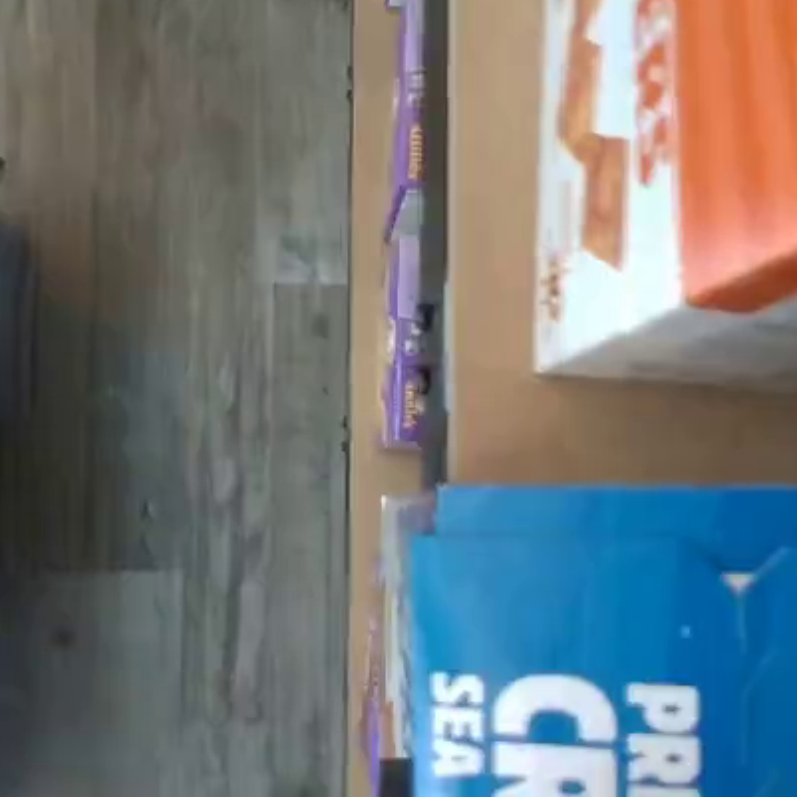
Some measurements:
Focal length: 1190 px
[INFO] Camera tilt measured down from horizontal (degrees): 85
